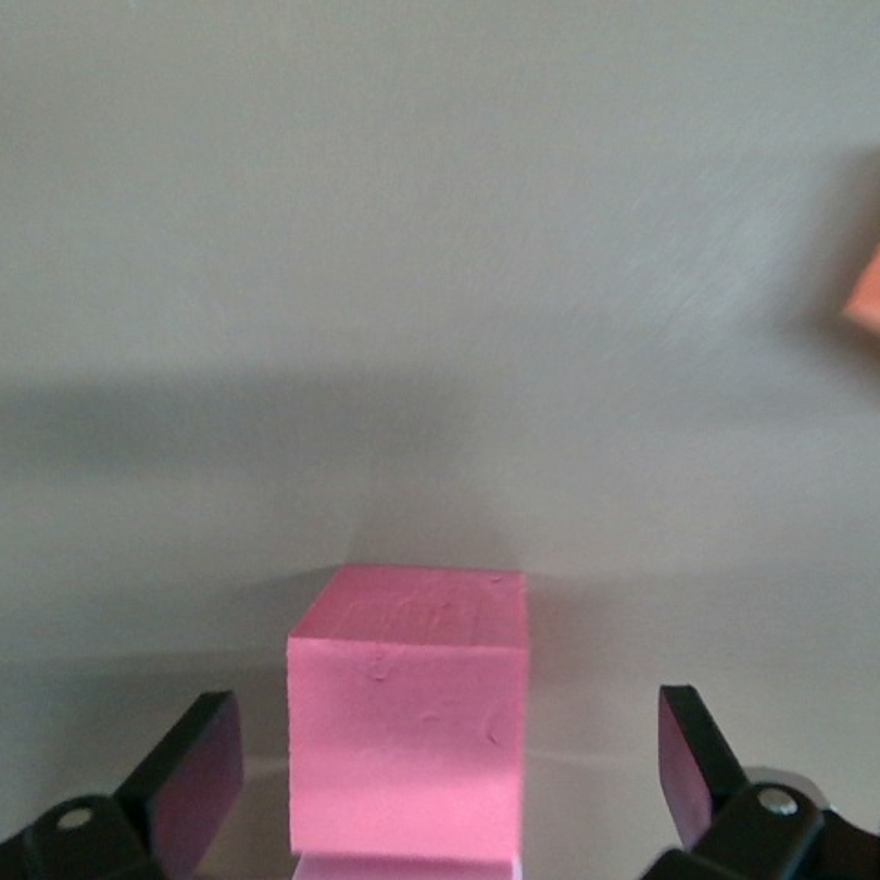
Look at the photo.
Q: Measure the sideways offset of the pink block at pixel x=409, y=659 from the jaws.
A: 0.4 inches left
